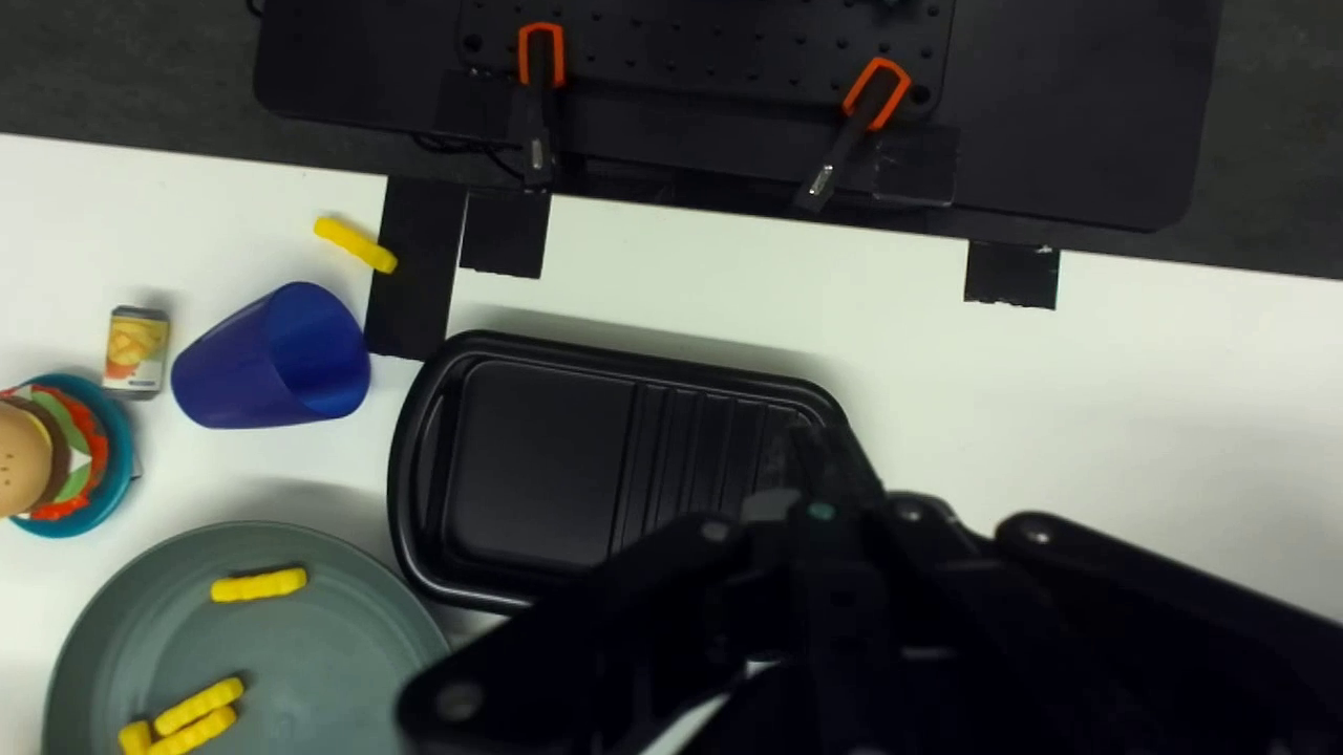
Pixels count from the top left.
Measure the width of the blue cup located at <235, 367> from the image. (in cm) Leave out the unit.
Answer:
6.9
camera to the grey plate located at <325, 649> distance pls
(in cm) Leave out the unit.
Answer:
45.3
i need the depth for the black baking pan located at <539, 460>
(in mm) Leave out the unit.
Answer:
442
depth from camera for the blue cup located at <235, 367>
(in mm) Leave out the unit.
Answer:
401
